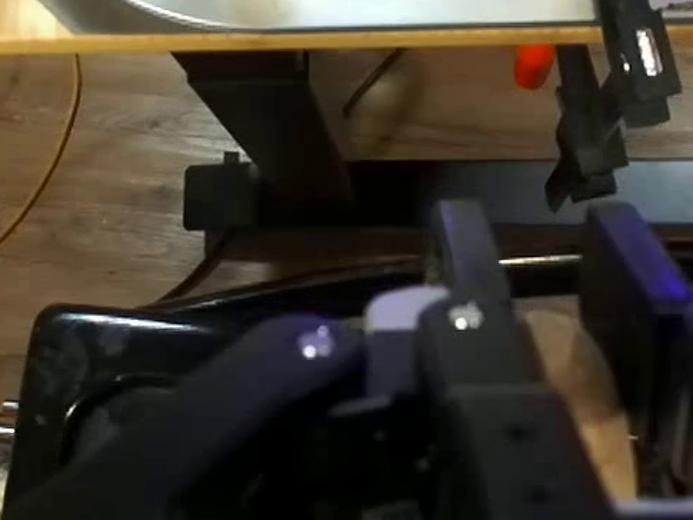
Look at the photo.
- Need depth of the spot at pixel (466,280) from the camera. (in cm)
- 14.0 centimeters
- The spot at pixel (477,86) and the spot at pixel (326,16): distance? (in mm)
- 917 millimeters
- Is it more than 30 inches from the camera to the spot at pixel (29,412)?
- no
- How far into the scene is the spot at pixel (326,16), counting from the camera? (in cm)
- 41.8 centimeters
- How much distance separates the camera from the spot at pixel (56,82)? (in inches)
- 53.6 inches
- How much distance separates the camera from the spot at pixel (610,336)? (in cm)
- 15.8 centimeters
